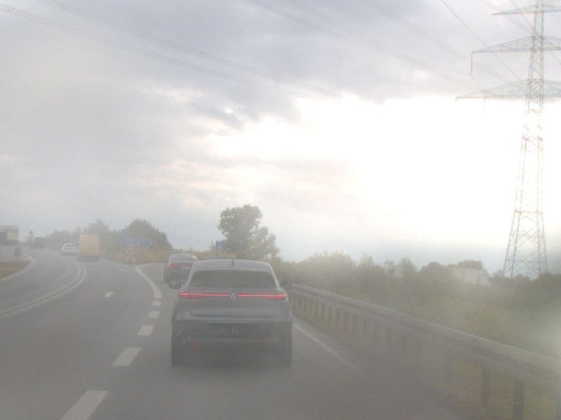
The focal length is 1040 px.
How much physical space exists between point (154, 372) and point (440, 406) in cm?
441

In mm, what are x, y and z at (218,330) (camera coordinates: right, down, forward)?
(-811, 1525, 13627)

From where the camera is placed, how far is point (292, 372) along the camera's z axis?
1367 centimetres

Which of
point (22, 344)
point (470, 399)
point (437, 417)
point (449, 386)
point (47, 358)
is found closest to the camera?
point (437, 417)

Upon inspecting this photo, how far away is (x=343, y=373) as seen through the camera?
1410 cm

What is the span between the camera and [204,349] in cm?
1365

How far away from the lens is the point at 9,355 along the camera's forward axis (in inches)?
634

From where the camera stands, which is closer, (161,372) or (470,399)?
(470,399)

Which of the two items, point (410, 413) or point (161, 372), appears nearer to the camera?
point (410, 413)

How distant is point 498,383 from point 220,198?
14.2 feet

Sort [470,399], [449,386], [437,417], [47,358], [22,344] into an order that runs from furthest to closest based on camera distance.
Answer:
[22,344], [47,358], [449,386], [470,399], [437,417]

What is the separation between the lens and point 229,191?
13919 millimetres

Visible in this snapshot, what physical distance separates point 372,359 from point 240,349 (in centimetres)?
331

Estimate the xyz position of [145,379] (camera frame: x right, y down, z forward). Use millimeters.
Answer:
(-1770, 2127, 13470)

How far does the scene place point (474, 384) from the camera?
13.5 metres

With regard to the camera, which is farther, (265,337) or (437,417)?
(265,337)

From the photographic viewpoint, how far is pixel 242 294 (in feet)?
45.0

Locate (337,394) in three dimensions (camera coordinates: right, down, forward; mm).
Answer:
(667, 2054, 12036)

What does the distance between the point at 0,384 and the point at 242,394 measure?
308 centimetres

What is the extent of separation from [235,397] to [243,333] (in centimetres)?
227

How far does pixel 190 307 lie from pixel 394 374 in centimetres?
294

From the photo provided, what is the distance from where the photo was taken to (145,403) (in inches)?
437

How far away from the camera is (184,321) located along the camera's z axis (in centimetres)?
1360
